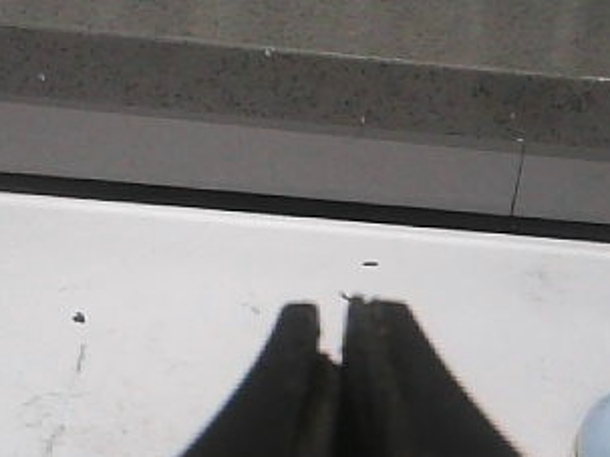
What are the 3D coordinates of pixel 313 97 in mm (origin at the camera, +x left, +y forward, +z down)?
(-4, 510, -68)

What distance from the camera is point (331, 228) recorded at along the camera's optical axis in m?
0.533

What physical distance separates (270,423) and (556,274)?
17.20 inches

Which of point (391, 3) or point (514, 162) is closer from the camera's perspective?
point (514, 162)

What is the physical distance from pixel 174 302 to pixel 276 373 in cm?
36.3

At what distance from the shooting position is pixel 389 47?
0.515m

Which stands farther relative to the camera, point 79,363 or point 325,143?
point 325,143

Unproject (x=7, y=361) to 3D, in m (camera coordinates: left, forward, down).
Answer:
(0.121, 0.416, 0.053)

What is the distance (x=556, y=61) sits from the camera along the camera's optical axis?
20.31 inches

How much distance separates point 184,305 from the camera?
0.460m

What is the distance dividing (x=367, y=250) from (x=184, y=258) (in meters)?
0.095

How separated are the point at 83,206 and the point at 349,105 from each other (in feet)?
0.500

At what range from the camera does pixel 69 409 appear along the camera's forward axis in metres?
0.393

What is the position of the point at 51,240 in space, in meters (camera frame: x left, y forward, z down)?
(0.126, 0.501, 0.005)

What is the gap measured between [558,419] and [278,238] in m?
0.178

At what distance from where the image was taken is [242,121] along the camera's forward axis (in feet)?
1.711

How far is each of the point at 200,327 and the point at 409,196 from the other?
15.6cm

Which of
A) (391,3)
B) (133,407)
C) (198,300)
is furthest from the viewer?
(391,3)

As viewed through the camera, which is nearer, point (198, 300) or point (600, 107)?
point (198, 300)

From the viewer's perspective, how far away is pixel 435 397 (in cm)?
9.6

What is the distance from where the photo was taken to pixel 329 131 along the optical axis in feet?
1.710

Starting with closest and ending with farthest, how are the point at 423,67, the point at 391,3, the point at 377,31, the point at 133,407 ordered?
the point at 133,407, the point at 423,67, the point at 377,31, the point at 391,3

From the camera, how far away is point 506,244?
1.745ft
